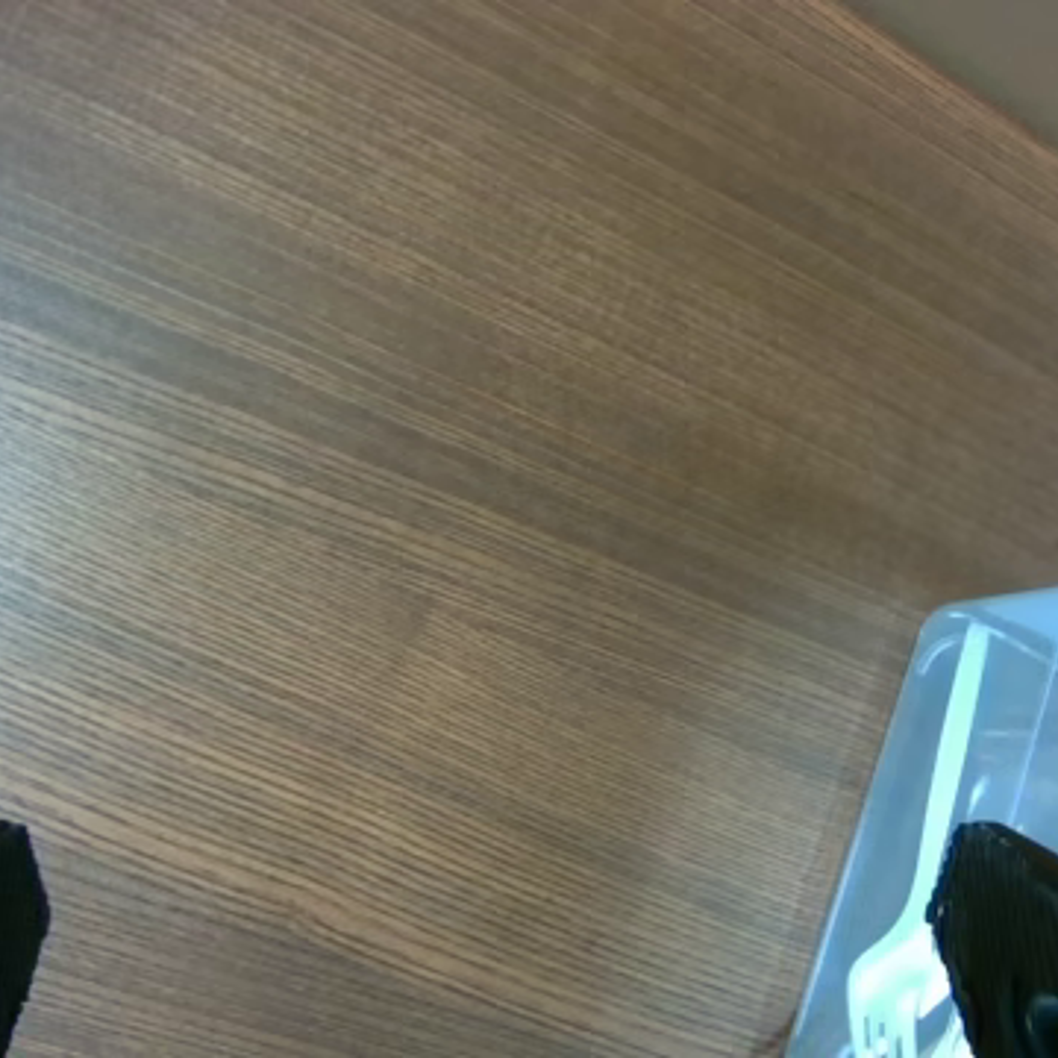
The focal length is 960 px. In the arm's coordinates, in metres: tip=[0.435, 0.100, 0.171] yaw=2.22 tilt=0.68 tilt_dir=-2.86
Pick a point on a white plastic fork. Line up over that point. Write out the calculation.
White plastic fork: pixel (897, 980)
Going straight down, the gripper lands at: (310, 758)
Offset right in the image: about 0.194 m
Offset up in the image: about -0.072 m
Image right, in the arm's axes = (cos(yaw), sin(yaw)) = (cos(2.22), sin(2.22)) = (-0.605, 0.797)
Image up, in the arm's axes = (-sin(yaw), cos(yaw)) = (-0.797, -0.605)
Move = offset right * image right + offset up * image up = 0.194 * (-0.605, 0.797) + (-0.072) * (-0.797, -0.605) = (-0.060, 0.198) m
New position = tip + move = (0.435, 0.100) + (-0.060, 0.198) = (0.375, 0.298) m
Distance to move = sqrt((-0.060)^2 + 0.198^2) = 0.207 m
Lined up before moving (within 0.02 m)? 0.207 >= 0.02, so no
